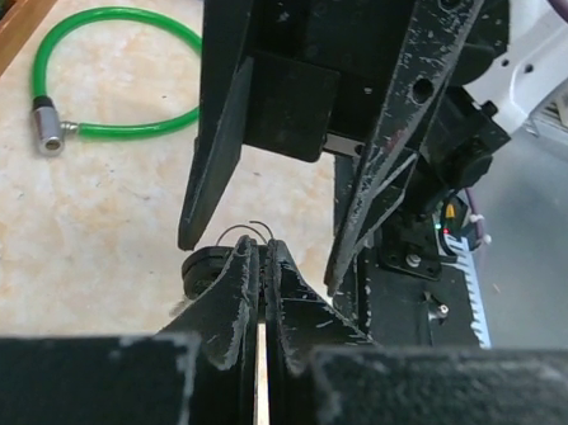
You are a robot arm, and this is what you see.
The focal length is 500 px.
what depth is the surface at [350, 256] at 181 mm.
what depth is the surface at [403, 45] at 179 mm.
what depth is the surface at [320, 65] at 205 mm.
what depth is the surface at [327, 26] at 194 mm.
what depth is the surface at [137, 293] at 374 mm.
